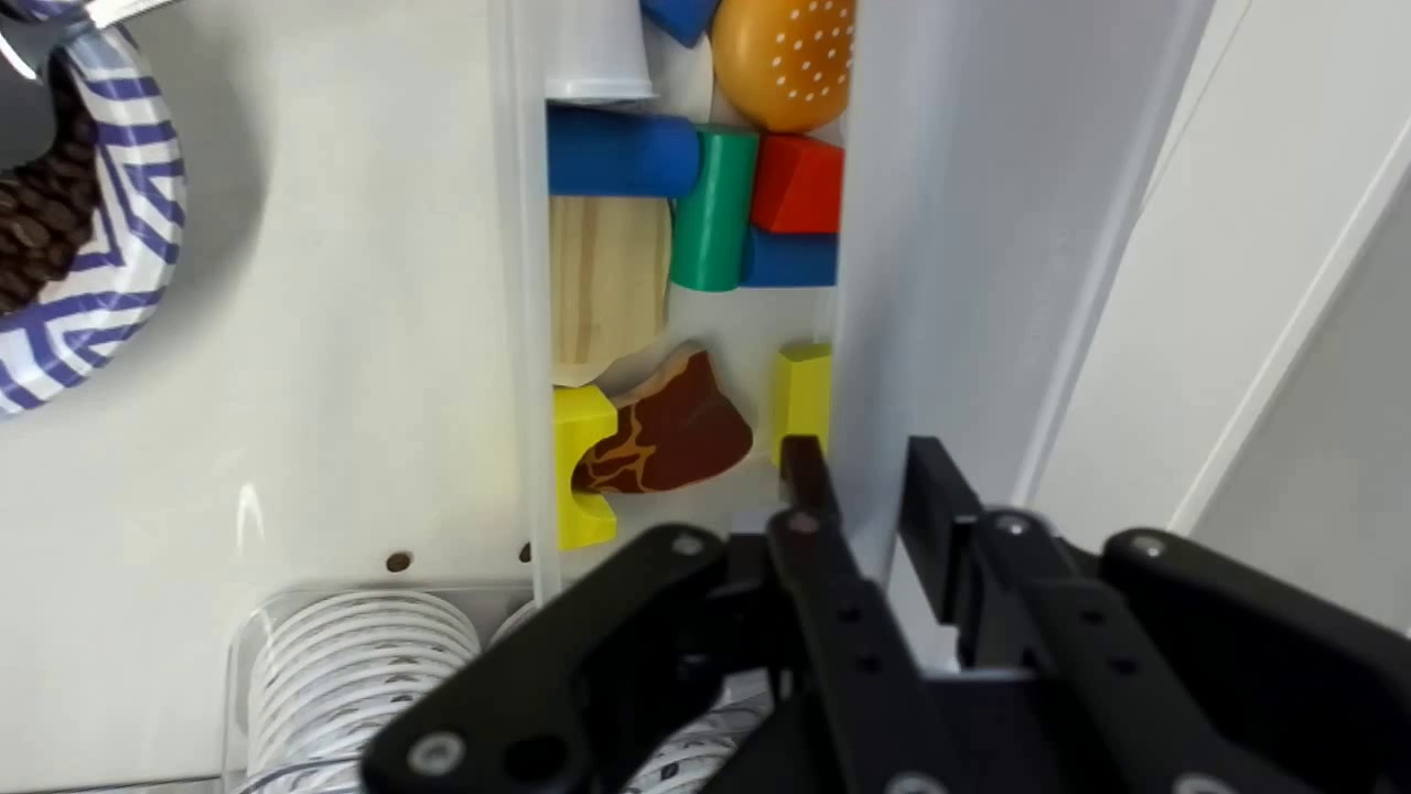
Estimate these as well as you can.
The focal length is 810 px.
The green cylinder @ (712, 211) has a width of 3 cm.
